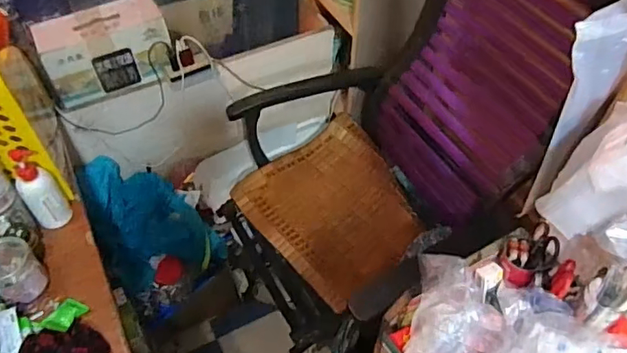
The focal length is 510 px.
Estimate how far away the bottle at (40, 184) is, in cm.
91.6
